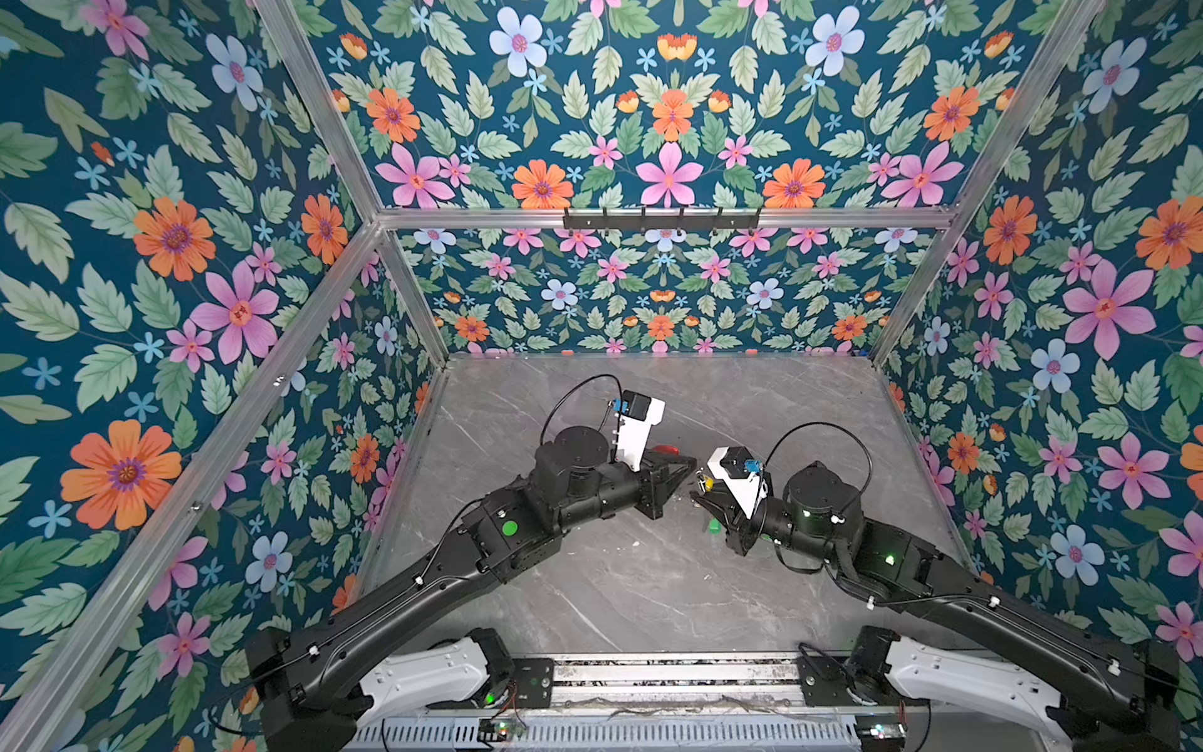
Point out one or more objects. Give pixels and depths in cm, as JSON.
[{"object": "white perforated cable duct", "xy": [420, 732], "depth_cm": 71.9}, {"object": "aluminium base rail", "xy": [742, 682], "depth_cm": 76.9}]
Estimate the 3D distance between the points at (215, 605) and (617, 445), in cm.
59.3
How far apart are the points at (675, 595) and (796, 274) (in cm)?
75.9
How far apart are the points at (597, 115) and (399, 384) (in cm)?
74.0
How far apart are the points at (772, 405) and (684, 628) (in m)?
0.56
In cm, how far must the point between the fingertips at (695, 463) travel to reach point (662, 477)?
9.7
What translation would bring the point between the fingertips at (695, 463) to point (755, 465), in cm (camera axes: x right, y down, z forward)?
6.0, -0.8, -7.6
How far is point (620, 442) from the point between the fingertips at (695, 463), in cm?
12.6
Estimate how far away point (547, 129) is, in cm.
82.4
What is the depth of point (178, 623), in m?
0.57
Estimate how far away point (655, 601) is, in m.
0.84
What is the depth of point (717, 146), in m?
0.85
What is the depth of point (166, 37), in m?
0.55
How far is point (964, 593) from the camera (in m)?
0.47
